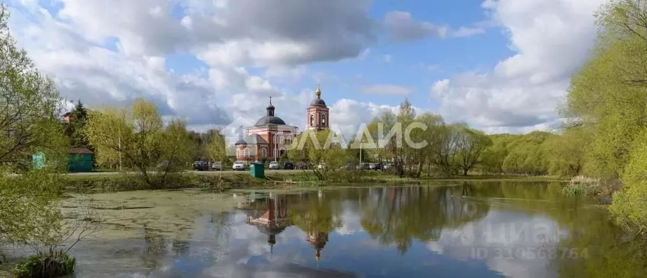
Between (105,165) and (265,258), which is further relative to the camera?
(105,165)

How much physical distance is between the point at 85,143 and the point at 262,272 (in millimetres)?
41428

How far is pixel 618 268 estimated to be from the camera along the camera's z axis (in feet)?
34.9

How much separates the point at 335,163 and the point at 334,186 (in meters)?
3.85

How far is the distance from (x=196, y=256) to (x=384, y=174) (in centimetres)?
4243

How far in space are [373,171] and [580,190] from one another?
1022 inches

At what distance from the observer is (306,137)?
4419cm

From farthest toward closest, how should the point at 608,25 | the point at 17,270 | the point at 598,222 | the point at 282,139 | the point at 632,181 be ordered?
the point at 282,139 → the point at 598,222 → the point at 608,25 → the point at 632,181 → the point at 17,270

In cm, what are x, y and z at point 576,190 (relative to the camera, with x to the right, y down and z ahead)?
(1720, 348, 2942)

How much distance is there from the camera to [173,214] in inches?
731

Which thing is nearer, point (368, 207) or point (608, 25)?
point (608, 25)

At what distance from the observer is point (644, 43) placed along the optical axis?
1386 cm

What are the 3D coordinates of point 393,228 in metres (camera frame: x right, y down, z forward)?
(2.64, 3.37, 16.38)

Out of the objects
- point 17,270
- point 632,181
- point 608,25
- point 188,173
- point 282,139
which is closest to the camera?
point 17,270

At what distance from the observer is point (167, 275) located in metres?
9.57

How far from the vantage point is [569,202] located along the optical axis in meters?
24.5

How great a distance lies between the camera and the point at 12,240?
873cm

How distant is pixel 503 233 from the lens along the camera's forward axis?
1498 centimetres

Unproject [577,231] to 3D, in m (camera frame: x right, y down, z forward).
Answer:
(9.07, 3.29, 15.44)

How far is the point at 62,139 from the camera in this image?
958 cm

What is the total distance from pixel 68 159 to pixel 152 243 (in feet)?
12.1

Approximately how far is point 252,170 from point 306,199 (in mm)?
15675

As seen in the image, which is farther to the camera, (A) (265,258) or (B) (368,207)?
(B) (368,207)
